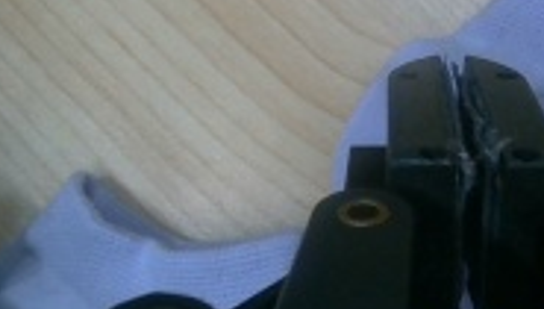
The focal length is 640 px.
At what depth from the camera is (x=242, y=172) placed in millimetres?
141

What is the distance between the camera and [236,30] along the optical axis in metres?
0.148

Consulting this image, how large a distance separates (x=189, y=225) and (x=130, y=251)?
0.046 feet

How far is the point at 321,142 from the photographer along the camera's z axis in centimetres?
13.6

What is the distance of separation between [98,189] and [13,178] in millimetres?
25

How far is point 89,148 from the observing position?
15.3cm

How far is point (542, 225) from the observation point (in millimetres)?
73

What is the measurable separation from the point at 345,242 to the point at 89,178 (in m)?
0.091

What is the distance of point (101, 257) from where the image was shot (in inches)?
5.33

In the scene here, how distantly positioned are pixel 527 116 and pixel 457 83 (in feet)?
0.067

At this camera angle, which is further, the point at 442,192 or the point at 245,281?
the point at 245,281

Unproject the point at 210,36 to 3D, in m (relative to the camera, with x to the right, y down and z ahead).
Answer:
(-0.014, -0.027, 0.150)

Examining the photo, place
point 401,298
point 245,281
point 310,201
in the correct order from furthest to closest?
point 310,201
point 245,281
point 401,298

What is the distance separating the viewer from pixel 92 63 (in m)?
0.158

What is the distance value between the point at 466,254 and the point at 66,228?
0.282ft

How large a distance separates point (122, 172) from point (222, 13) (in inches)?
1.65

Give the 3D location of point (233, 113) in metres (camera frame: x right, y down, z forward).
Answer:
(-0.008, -0.009, 0.144)

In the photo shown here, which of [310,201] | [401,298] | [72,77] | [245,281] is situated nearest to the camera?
[401,298]

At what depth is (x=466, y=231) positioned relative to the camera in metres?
0.084

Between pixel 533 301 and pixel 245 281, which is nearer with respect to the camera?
pixel 533 301

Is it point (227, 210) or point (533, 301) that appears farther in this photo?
point (227, 210)

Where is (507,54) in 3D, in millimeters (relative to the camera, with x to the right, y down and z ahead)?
(44, -19, 114)

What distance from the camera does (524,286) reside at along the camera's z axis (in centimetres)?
7.6
